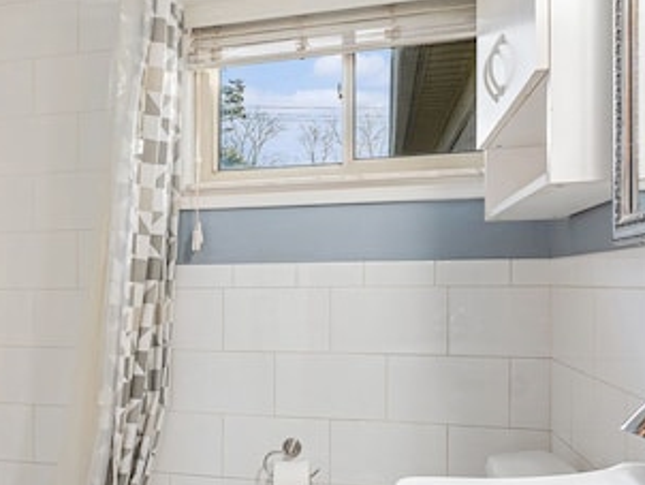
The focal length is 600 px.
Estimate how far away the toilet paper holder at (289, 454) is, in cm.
184.7
